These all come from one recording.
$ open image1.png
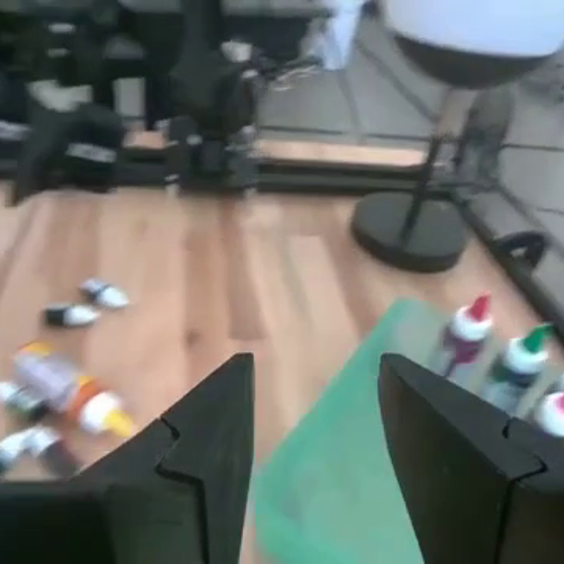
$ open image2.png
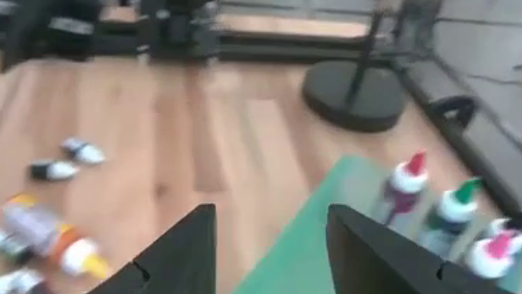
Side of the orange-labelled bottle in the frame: left.
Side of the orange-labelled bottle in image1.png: left.
